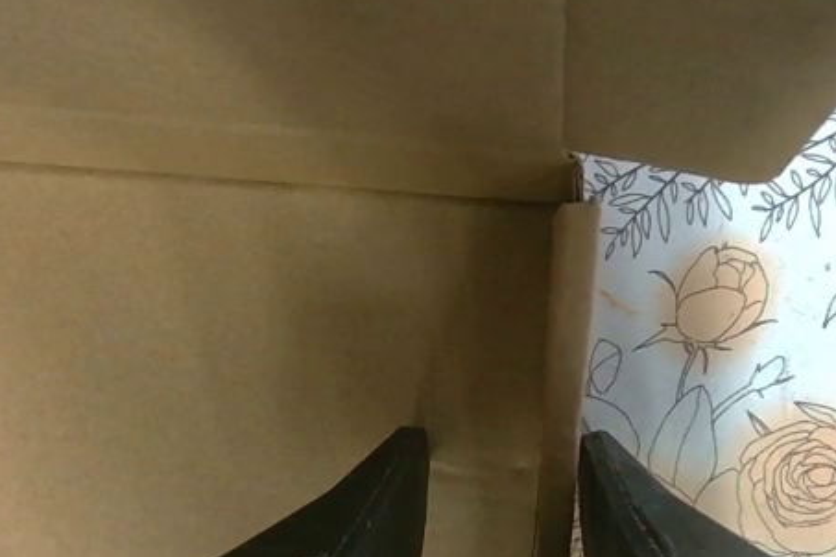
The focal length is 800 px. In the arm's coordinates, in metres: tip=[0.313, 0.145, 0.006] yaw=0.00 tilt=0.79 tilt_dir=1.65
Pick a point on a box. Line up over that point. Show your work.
Box: pixel (148, 227)
Going straight down, the gripper lands at: (503, 447)
Error right in the picture ≈ -0.068 m
Error up in the picture ≈ 0.043 m
Picture right, in the arm's axes = (cos(yaw), sin(yaw)) = (cos(0.00), sin(0.00)) = (1.000, 0.000)
Picture up, in the arm's axes = (-sin(yaw), cos(yaw)) = (0.000, 1.000)
Move = error right × picture right + error up × picture up = -0.068 × (1.000, 0.000) + 0.043 × (0.000, 1.000) = (-0.068, 0.043) m
New position = tip + move = (0.313, 0.145) + (-0.068, 0.043) = (0.245, 0.188) m
Length of the move = √((-0.068)² + 0.043²) = 0.080 m
Already lined up (within 0.02 m)? 0.080 ≥ 0.02, so no
